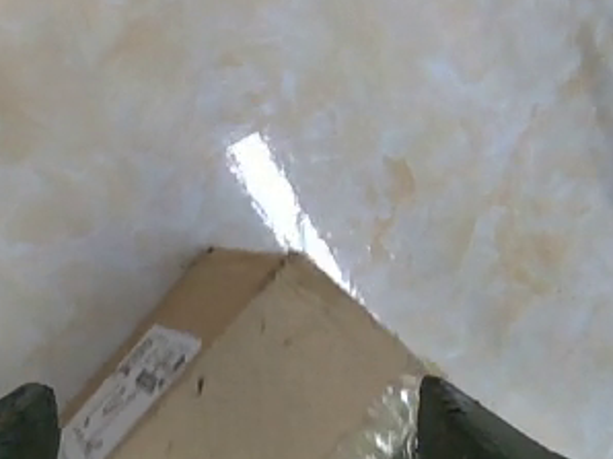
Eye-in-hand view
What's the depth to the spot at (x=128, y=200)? 32.6 centimeters
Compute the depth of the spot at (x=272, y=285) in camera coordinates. 23.8 centimeters
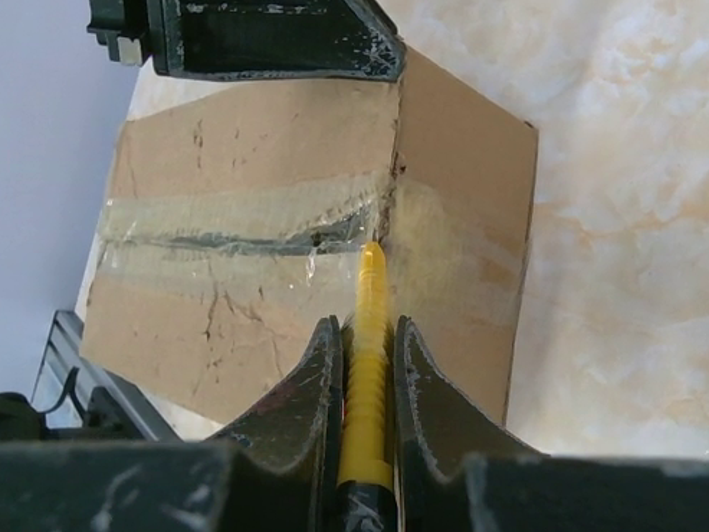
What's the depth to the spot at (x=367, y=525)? 8.2 centimeters
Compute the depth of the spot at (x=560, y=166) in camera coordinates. 26.8 centimeters
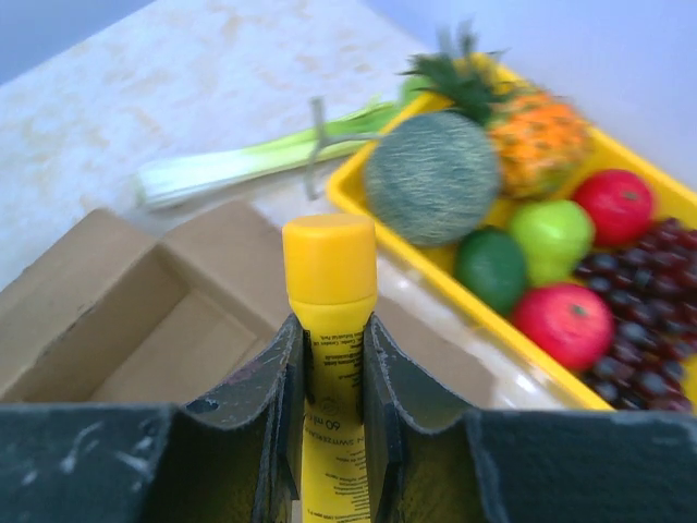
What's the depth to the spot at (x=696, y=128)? 39.6 centimeters
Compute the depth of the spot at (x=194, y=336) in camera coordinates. 38.8 centimeters
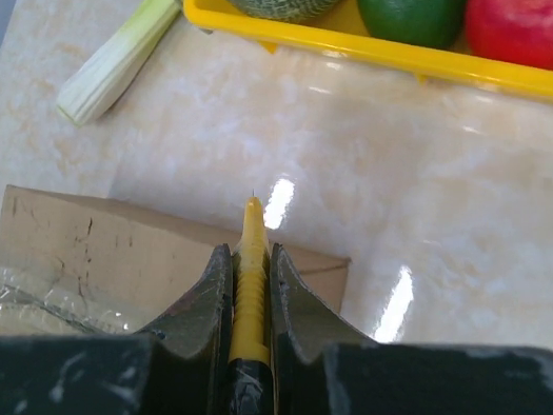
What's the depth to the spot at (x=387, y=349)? 3.4 centimeters
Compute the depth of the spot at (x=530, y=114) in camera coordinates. 25.9 centimeters
